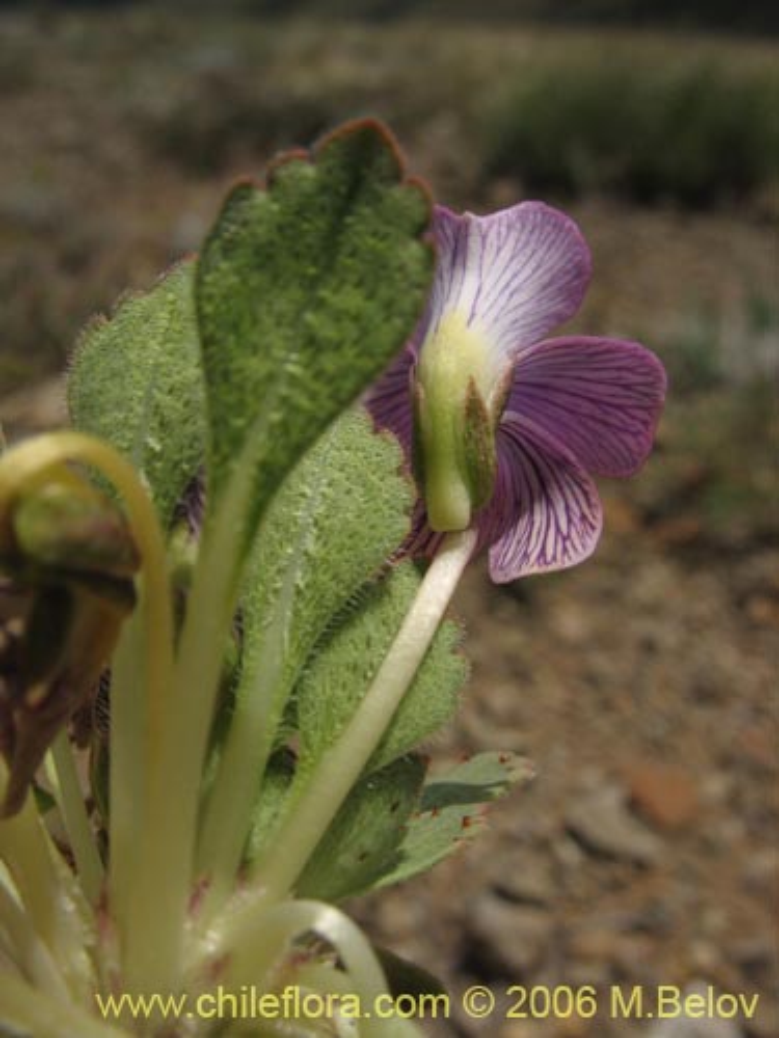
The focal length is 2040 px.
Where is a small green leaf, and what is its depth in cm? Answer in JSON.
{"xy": [306, 590], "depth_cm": 10.4}
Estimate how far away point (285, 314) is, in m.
0.094
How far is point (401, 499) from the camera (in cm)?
10.6
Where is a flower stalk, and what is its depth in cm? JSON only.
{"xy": [364, 725], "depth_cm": 10.0}
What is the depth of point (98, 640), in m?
0.090
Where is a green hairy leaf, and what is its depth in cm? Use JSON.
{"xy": [306, 299], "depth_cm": 9.3}
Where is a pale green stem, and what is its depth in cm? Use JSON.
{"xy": [183, 752], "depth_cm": 9.5}
